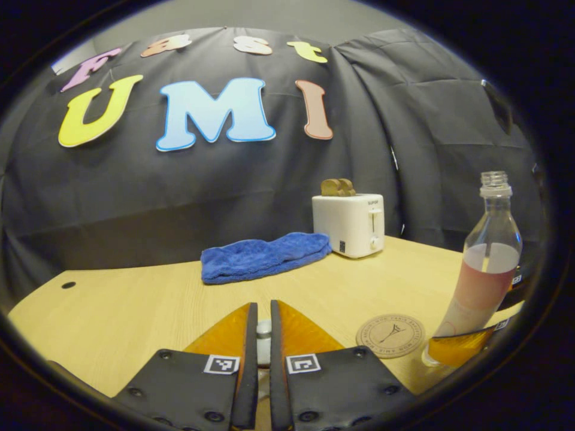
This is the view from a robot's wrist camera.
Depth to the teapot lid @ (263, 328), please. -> About 94 millimeters
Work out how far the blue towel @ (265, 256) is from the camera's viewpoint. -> About 506 millimeters
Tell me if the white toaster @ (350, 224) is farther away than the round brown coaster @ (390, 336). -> Yes
